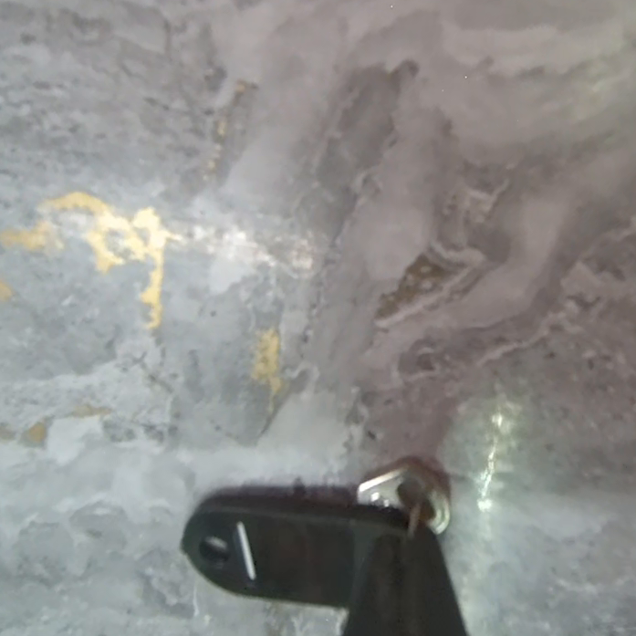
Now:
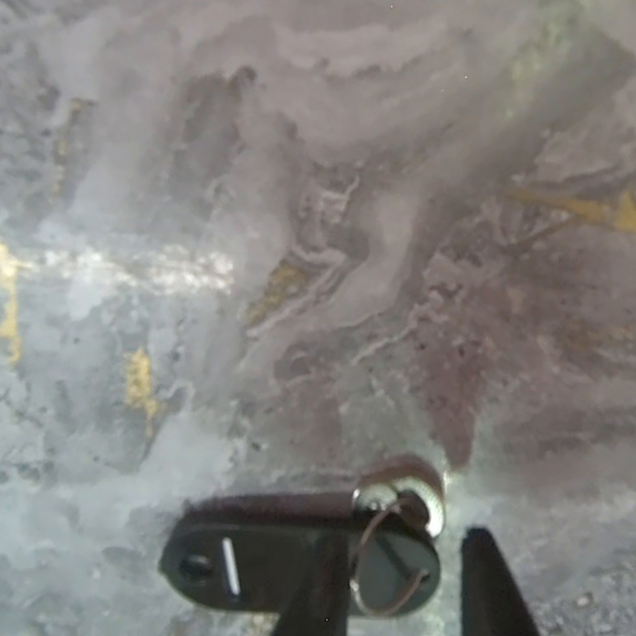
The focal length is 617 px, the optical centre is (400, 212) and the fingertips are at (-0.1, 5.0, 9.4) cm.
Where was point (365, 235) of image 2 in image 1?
[507, 238]
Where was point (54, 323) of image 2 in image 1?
[194, 295]
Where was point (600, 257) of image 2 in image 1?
out of view
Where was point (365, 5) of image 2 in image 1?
[537, 6]
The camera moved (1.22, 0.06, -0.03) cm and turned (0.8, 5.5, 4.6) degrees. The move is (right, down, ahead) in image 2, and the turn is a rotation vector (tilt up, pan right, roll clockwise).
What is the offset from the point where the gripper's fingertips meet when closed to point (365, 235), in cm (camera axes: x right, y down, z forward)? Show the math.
Match in image 1: (507, 238)
Lens distortion: small
Without the rotation = (507, 238) rotated by (-0.8, -5.5, -4.6) degrees = (449, 240)
Shift in x = 449 − 365 = 84 px
Pixels from centre = 449 − 400 = 49 px
Depth = (focal length × move right − pixels from centre × move ahead) ÷ shift = (617 × 1.22 − 49 × (-0.03)) ÷ 84 = (752.74 − (-1.47)) ÷ 84 = 754.21 ÷ 84 = 9.0 cm
Right of the camera = (x − centre x) × depth ÷ focal length = (365 − 400) × 9.0 ÷ 617 = -0.5 cm
Down from the camera = (y − centre y) × depth ÷ focal length = (235 − 212) × 9.0 ÷ 617 = 0.3 cm
Offset = (right, down, depth) − fingertips = (-0.5, 0.3, 9.0) − (-0.1, 5.0, 9.4) = (-0.4, -4.7, -0.4) cm
Between the fingers? no
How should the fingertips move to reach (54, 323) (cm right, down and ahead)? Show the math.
Match in image 1: (194, 295)
Lens distortion: small
Without the rotation = (194, 295) rotated by (-0.8, -5.5, -4.6) degrees = (133, 326)
Shift in x = 133 − 54 = 79 px
Pixels from centre = 133 − 400 = -267 px
Depth = (focal length × move right − pixels from centre × move ahead) ÷ shift = (617 × 1.22 − (-267) × (-0.03)) ÷ 79 = (752.74 − 8.01) ÷ 79 = 744.73 ÷ 79 = 9.4 cm
Right of the camera = (x − centre x) × depth ÷ focal length = (54 − 400) × 9.4 ÷ 617 = -5.3 cm
Down from the camera = (y − centre y) × depth ÷ focal length = (323 − 212) × 9.4 ÷ 617 = 1.7 cm
Offset = (right, down, depth) − fingertips = (-5.3, 1.7, 9.4) − (-0.1, 5.0, 9.4) = (-5.2, -3.3, 0.0) cm
Between the fingers? no
